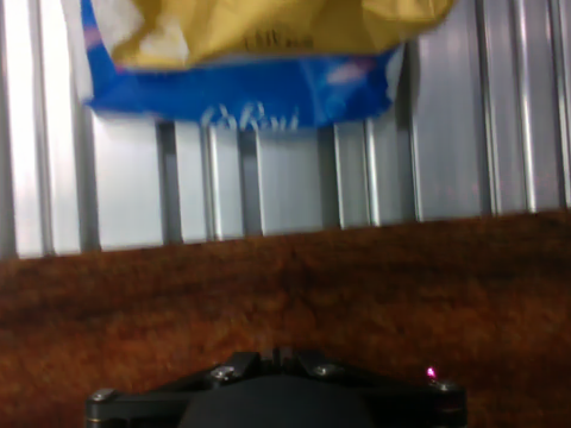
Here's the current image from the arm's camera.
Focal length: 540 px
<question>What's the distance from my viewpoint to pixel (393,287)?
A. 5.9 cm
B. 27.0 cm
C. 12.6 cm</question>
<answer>B</answer>
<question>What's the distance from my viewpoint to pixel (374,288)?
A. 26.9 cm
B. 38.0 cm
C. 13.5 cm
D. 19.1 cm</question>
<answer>A</answer>
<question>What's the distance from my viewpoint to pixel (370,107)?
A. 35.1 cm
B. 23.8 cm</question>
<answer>B</answer>
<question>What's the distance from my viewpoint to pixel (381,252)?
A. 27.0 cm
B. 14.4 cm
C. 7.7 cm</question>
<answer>A</answer>
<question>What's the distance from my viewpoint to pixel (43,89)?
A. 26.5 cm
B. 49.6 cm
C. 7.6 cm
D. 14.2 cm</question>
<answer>A</answer>
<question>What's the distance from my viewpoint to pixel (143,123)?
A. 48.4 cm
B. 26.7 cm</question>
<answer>B</answer>
